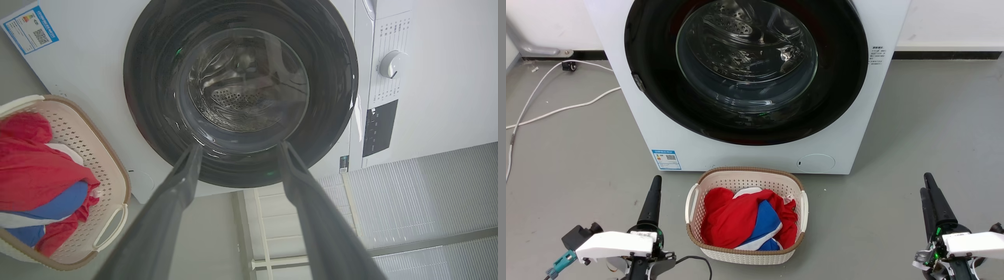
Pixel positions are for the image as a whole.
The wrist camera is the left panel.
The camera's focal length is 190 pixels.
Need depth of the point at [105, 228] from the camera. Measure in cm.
40.8
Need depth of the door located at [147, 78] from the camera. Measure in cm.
39.1
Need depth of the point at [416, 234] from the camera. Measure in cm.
145.0
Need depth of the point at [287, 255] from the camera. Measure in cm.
175.6
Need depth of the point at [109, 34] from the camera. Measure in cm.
37.0
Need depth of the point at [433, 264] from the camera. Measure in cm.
137.0
